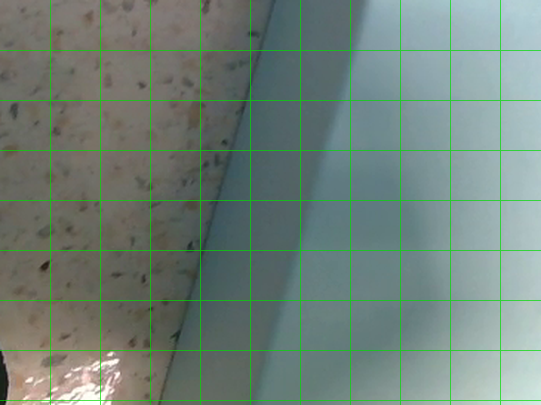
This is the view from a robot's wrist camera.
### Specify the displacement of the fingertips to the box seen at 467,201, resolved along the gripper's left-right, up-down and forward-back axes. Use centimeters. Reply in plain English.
For the tool tip to get to the box seen at 467,201, move it 4 centimetres to the right, 1 centimetre up and 3 centimetres forward.

